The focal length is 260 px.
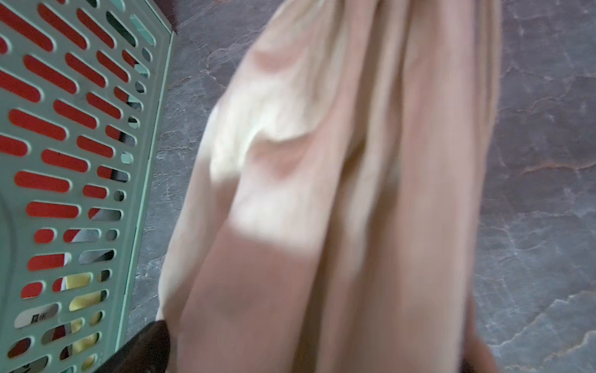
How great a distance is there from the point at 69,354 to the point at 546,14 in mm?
376

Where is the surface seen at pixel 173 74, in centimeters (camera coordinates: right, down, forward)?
(-10.4, -8.6, 21.3)

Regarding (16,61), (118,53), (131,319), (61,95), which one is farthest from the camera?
(131,319)

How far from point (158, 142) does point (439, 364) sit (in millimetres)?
213

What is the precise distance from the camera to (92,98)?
14.8 centimetres

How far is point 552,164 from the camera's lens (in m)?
0.18

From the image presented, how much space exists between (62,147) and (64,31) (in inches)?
2.14

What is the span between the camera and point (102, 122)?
154mm

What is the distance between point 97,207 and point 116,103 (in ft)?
0.20

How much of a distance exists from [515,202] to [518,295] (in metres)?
0.06

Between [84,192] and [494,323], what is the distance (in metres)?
0.26

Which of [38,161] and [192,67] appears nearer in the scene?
[38,161]

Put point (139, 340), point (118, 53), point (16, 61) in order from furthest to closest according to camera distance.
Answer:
point (118, 53)
point (16, 61)
point (139, 340)

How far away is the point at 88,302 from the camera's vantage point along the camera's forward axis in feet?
0.51

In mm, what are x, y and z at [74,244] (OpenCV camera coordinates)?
(-125, 30, 141)

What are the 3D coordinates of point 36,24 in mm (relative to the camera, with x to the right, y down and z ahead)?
(-120, -69, 115)

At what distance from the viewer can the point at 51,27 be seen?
121 mm

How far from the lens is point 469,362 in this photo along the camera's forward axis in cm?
7.6

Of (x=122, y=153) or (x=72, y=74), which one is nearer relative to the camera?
(x=72, y=74)

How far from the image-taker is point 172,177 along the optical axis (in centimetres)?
19.9

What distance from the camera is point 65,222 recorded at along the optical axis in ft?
0.44

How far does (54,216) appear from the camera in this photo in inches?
5.17
